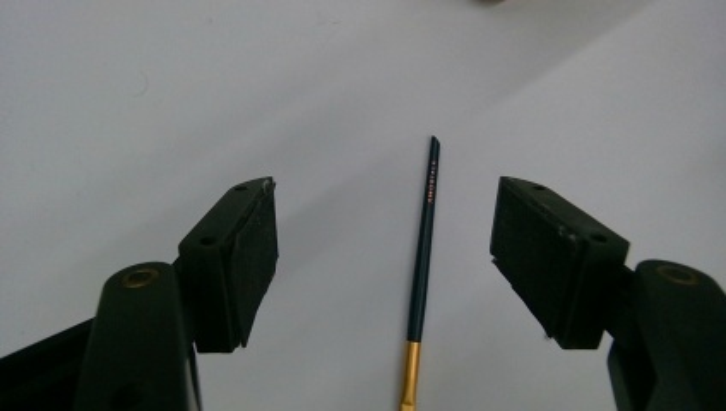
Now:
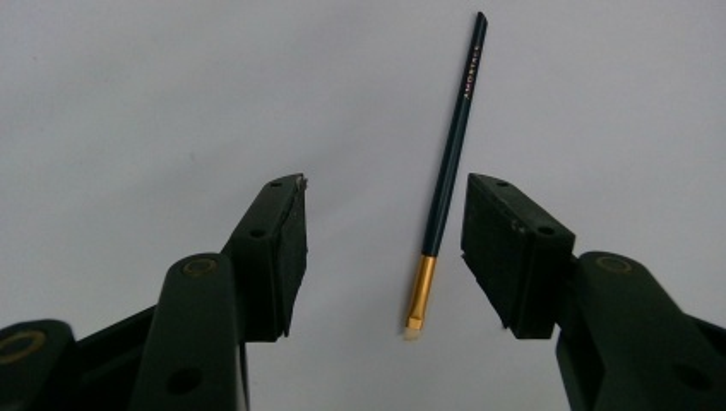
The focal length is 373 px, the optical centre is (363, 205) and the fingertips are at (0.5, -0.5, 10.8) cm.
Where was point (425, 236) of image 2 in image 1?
[408, 322]
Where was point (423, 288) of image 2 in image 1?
[411, 373]
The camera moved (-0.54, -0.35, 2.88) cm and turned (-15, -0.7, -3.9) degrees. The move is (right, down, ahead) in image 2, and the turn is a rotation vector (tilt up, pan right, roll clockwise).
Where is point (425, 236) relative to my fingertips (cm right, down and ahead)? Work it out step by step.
In image 1: (408, 322)
Lens distortion: small
With the camera's turn undone = (408, 322) rotated by (15, 0.7, 3.9) degrees = (406, 224)
Parallax in x = 406 - 425 = -19 px
Pixels from centre = 406 - 363 = 43 px
Depth = (focal length * move right - pixels from centre * move ahead) / parallax = (373 * (-0.54) - 43 * 2.88) / (-19) = (-201.42 - 123.84) / (-19) = -325.26 / (-19) = 17.1 cm
Right of the camera = (x - centre x) * depth / focal length = (425 - 363) * 17.1 / 373 = 2.8 cm
Down from the camera = (y - centre y) * depth / focal length = (236 - 205) * 17.1 / 373 = 1.4 cm
From the fingertips = (right, down, depth) - fingertips = (2.8, 1.4, 17.1) - (0.5, -0.5, 10.8) = (2.3, 1.9, 6.3) cm
Between the fingers? no
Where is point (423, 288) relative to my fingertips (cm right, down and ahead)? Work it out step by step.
In image 1: (411, 373)
Lens distortion: small
With the camera's turn undone = (411, 373) rotated by (15, 0.7, 3.9) degrees = (404, 269)
Parallax in x = 404 - 423 = -19 px
Pixels from centre = 404 - 363 = 41 px
Depth = (focal length * move right - pixels from centre * move ahead) / parallax = (373 * (-0.54) - 41 * 2.88) / (-19) = (-201.42 - 118.08) / (-19) = -319.5 / (-19) = 16.8 cm
Right of the camera = (x - centre x) * depth / focal length = (423 - 363) * 16.8 / 373 = 2.7 cm
Down from the camera = (y - centre y) * depth / focal length = (288 - 205) * 16.8 / 373 = 3.7 cm
From the fingertips = (right, down, depth) - fingertips = (2.7, 3.7, 16.8) - (0.5, -0.5, 10.8) = (2.2, 4.2, 6.0) cm
Between the fingers? no
